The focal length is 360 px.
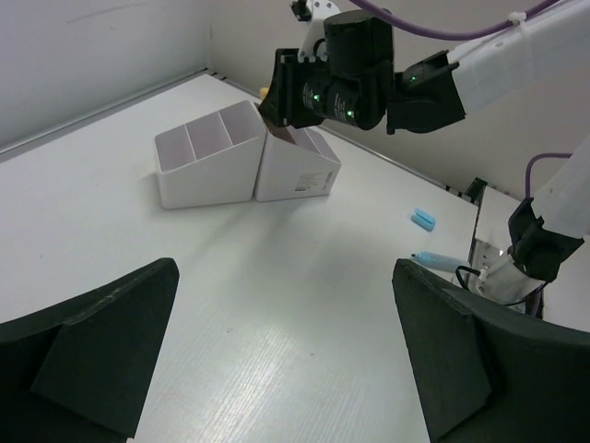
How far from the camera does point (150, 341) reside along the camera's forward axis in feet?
0.407

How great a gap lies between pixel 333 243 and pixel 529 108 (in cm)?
47.1

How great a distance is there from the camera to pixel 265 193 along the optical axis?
0.585 metres

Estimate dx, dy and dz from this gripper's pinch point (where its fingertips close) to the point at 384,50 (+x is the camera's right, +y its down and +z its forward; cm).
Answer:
(9.6, -19.8, 22.0)

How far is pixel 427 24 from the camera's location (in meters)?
0.673

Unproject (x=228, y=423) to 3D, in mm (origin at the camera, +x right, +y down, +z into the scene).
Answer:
(-71, 201, 365)

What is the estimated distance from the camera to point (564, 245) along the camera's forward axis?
45.2 centimetres

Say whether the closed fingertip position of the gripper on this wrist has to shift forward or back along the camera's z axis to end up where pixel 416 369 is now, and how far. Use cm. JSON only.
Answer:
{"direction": "back", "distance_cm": 2.8}

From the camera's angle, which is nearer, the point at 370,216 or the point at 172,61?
the point at 370,216

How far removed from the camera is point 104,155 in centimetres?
58.9

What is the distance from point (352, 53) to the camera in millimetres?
365

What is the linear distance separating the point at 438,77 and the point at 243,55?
65.0 centimetres

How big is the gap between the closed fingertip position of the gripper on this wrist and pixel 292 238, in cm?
41.2

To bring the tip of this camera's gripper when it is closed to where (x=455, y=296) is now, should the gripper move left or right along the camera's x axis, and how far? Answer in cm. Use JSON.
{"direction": "right", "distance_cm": 4.9}

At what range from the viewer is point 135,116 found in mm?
680

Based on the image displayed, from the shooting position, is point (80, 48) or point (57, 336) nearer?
point (57, 336)

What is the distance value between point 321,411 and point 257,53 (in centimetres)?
78.9

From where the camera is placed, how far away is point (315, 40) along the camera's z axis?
1.377ft

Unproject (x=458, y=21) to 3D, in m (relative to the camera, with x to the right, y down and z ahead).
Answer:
(0.293, -0.372, 0.648)

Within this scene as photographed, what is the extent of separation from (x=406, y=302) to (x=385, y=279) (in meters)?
0.431

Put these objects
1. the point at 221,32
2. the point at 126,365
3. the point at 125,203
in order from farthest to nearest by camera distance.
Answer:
the point at 221,32
the point at 125,203
the point at 126,365

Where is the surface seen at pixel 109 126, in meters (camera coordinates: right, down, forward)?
(-0.339, -0.178, 0.643)

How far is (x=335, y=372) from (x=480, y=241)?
39.6 cm

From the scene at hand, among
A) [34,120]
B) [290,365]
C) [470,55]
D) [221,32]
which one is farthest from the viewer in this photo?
[221,32]

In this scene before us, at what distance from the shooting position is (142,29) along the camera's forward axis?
716mm

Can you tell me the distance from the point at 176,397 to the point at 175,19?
2.509ft

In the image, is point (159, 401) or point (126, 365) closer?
point (126, 365)
